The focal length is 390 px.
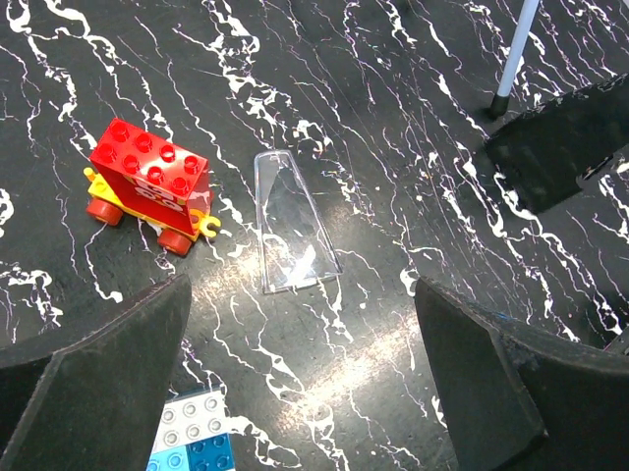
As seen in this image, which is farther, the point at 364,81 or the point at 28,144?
the point at 364,81

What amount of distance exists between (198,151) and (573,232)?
1.454 feet

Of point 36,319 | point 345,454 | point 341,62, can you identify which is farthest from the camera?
point 341,62

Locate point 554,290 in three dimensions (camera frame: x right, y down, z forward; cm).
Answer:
(28.2, 6.0, 43.4)

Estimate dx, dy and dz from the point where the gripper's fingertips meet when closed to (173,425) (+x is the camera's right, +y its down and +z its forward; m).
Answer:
(-0.097, 0.120, 0.133)

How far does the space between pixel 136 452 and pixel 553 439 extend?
0.100 meters

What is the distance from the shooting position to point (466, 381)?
0.103 m

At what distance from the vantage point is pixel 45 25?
373 mm

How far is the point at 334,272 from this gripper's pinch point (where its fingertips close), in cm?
23.3

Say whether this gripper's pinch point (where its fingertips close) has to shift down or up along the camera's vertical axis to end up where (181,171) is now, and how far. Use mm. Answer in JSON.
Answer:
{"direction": "up", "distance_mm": 61}

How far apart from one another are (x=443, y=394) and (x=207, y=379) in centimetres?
25.8

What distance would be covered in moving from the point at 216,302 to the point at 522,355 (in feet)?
0.986

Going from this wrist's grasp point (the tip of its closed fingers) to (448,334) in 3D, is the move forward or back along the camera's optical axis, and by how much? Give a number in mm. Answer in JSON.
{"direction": "back", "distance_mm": 34}

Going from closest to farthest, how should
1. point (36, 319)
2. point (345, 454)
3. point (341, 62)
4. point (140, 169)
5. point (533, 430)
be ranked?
point (533, 430) → point (140, 169) → point (36, 319) → point (345, 454) → point (341, 62)

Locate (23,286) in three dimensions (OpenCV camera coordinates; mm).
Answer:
(-236, 39, 316)

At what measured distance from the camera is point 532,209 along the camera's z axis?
0.448 meters

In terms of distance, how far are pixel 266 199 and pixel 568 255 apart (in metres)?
0.360

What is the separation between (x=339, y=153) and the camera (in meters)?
0.412

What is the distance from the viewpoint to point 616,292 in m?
0.453

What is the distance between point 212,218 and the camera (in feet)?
1.129

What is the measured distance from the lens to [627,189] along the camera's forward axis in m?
0.495

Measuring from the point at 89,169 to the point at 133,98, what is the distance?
0.096 m

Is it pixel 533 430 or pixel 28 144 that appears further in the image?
pixel 28 144

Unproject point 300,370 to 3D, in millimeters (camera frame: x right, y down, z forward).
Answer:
(-6, 120, 351)

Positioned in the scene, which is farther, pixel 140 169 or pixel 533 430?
pixel 140 169

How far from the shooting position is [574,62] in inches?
20.82

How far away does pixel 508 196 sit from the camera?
0.450 meters
